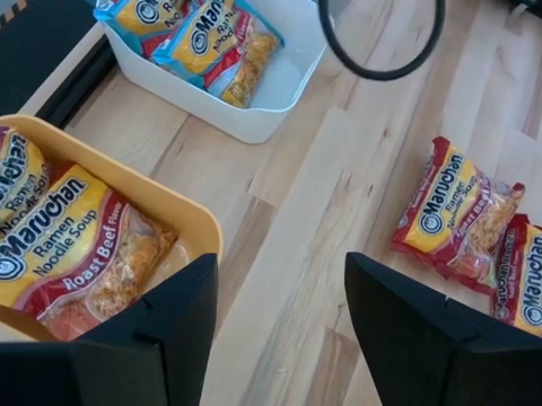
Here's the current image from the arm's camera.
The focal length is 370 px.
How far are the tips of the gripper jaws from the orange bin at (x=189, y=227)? 21.3 cm.
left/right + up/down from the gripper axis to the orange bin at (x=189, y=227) 6.0 cm left and 6.9 cm down.
